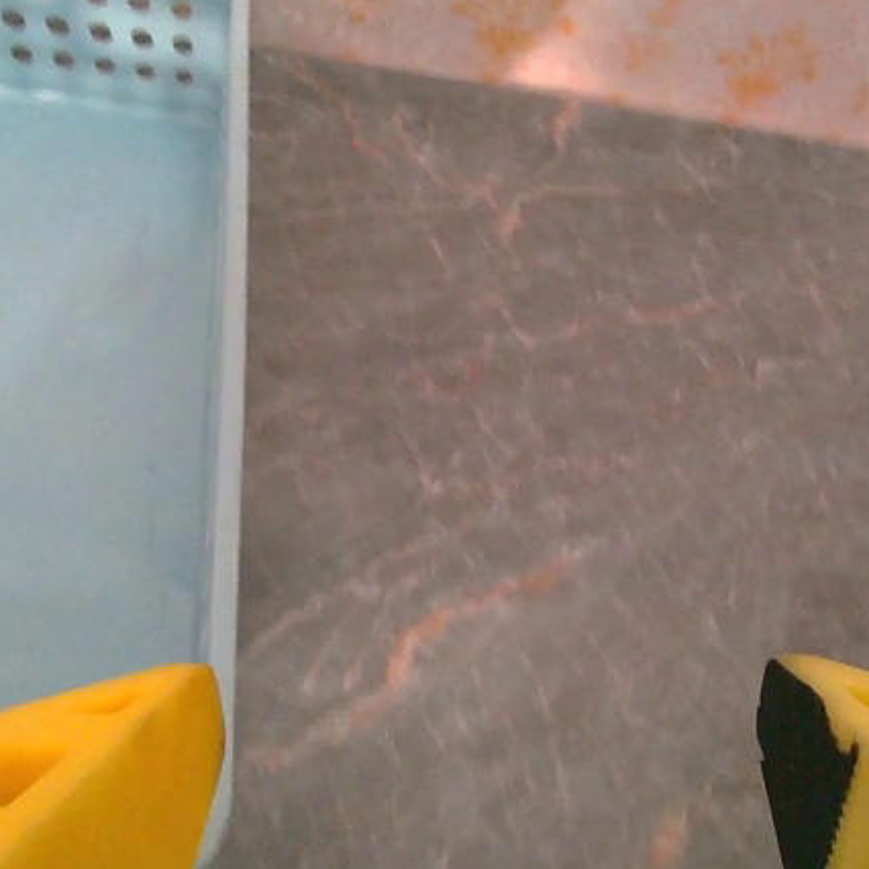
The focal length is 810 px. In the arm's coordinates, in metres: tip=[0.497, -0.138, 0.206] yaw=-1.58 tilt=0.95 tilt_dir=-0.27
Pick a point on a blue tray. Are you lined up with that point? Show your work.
Blue tray: at (15, 362)
Going straight down, the gripper lands at: (291, 761)
Error right in the image ≈ -0.107 m
Error up in the image ≈ 0.127 m
Image right, in the arm's axes = (cos(yaw), sin(yaw)) = (cos(-1.58), sin(-1.58)) = (-0.009, -1.000)
Image up, in the arm's axes = (-sin(yaw), cos(yaw)) = (1.000, -0.009)
Move = error right * image right + error up * image up = -0.107 * (-0.009, -1.000) + 0.127 * (1.000, -0.009) = (0.128, 0.106) m
Goal = tip + move = (0.497, -0.138) + (0.128, 0.106) = (0.625, -0.032) m
Distance to move = sqrt(0.128^2 + 0.106^2) = 0.166 m
Lined up (within 0.02 m)? 0.166 >= 0.02, so no
